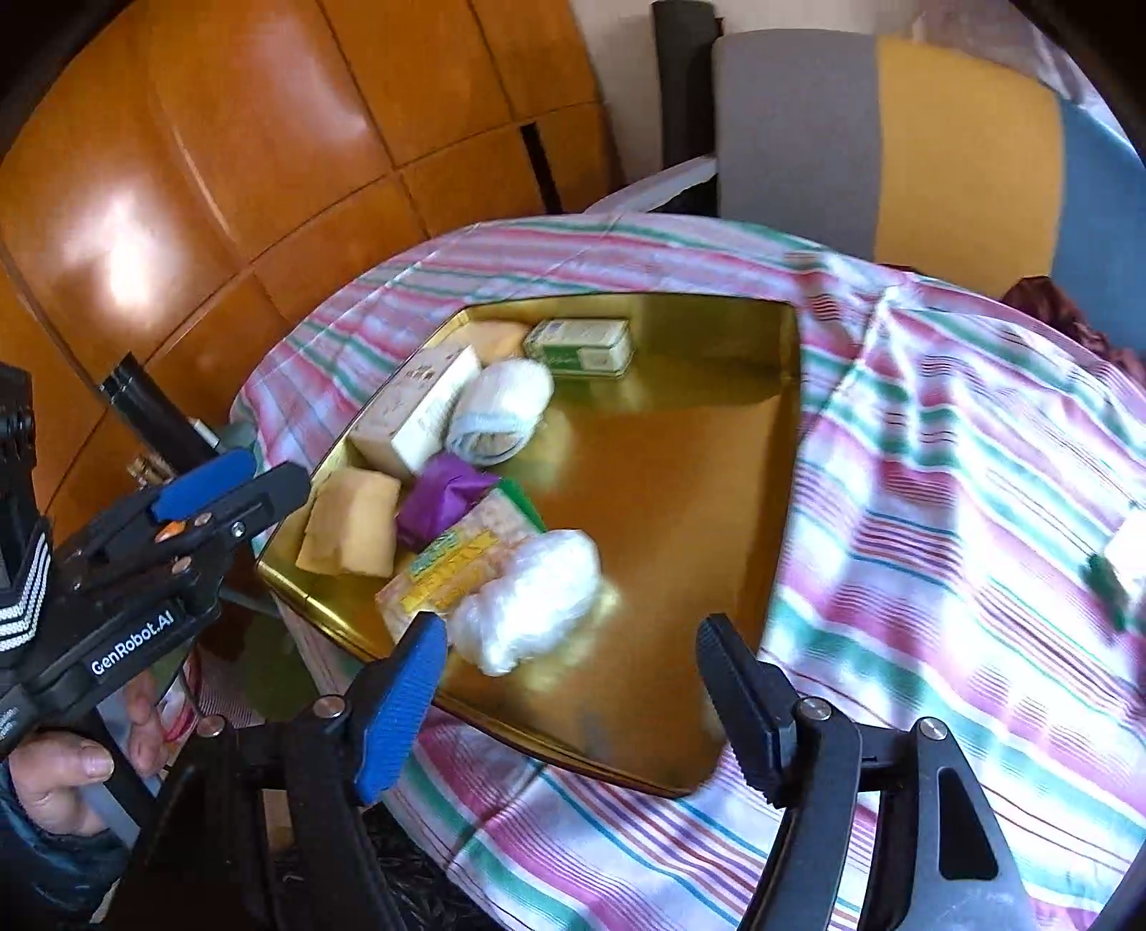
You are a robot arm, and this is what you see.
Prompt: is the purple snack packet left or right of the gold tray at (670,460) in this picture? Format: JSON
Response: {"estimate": "left"}

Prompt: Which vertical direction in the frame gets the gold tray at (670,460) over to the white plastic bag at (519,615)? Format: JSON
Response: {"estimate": "down"}

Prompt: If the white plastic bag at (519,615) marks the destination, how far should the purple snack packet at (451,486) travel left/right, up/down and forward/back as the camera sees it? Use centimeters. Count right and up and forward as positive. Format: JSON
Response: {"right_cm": 4.7, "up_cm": -5.5, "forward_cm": -7.1}

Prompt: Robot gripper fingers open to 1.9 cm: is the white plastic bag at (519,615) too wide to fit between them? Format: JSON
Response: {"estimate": true}

